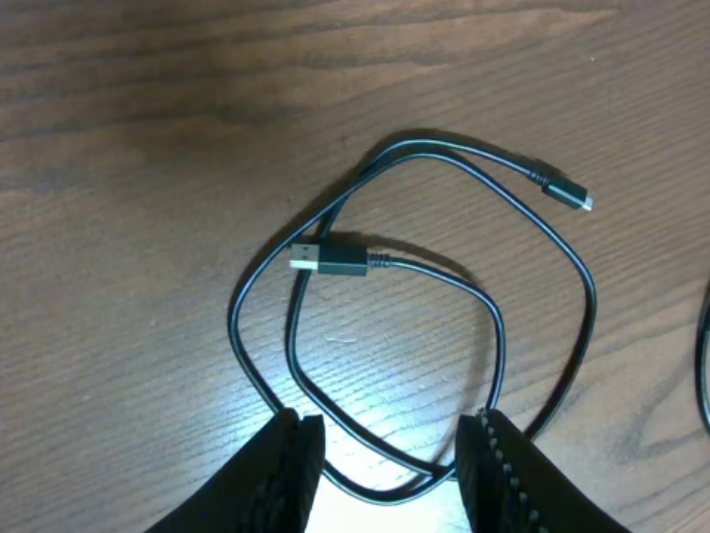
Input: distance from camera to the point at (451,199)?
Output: About 9.1 in from the camera.
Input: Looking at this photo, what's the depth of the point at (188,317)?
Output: About 8.3 in.
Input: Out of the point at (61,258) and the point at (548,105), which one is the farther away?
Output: The farther one is the point at (548,105).
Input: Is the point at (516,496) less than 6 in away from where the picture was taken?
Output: yes
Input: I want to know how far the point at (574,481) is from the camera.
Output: I'd say 9.8 in.
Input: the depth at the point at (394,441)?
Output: Looks like 9.1 in.
